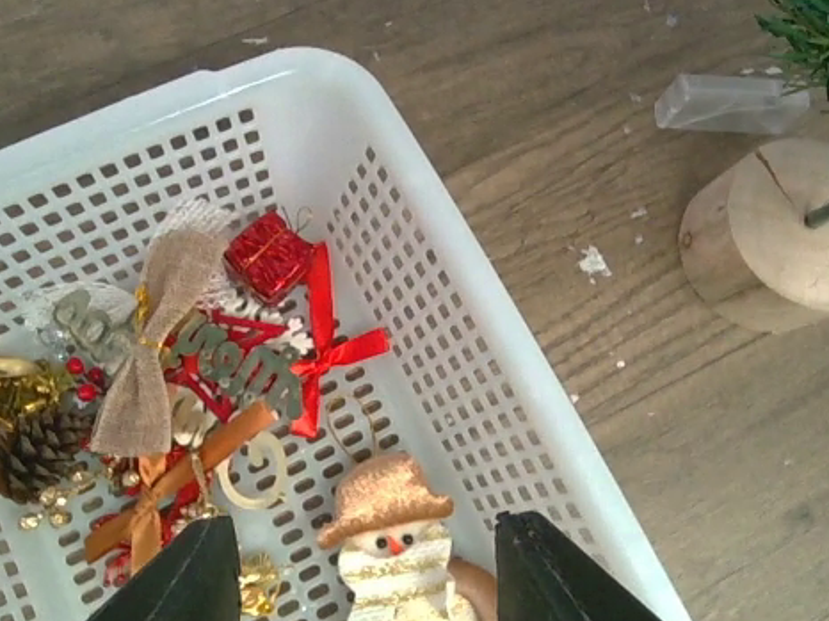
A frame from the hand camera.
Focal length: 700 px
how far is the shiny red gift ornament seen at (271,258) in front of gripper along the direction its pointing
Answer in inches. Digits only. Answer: 9.5
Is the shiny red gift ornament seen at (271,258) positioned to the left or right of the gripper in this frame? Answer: left
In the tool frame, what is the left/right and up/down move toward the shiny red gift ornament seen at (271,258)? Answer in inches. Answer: left by 1.8, down by 2.0
